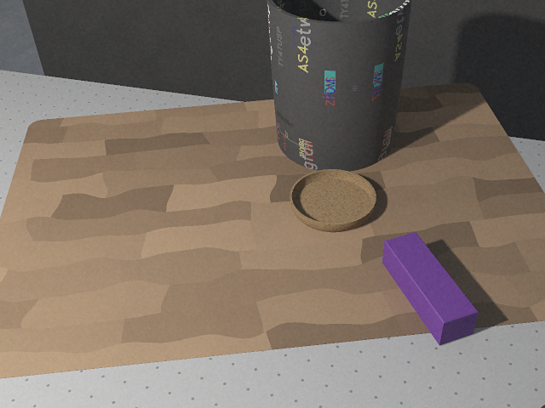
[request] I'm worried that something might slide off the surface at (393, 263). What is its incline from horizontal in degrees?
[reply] 90
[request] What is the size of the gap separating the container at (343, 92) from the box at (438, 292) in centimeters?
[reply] 13
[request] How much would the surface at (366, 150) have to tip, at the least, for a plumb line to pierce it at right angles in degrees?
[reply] 88
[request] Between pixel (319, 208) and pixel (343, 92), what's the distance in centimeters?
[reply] 11
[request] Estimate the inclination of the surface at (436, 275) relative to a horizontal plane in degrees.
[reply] 0
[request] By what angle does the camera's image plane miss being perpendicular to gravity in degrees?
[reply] 49
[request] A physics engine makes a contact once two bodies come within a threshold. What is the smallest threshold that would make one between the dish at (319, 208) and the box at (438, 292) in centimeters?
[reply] 5
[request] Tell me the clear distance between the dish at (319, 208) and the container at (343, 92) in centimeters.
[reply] 1
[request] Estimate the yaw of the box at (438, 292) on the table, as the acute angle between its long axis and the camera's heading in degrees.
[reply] 18
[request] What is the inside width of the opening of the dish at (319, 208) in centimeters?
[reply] 8
